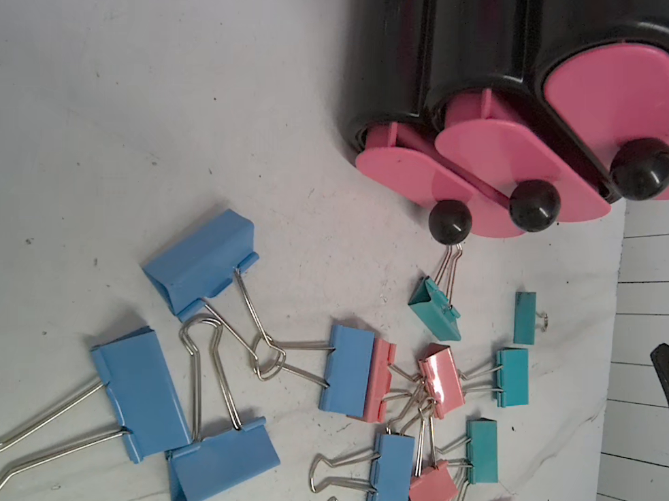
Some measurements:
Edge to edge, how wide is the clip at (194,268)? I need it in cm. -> 3.0 cm
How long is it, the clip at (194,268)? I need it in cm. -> 5.3 cm
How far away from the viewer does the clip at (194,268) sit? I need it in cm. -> 21.0 cm
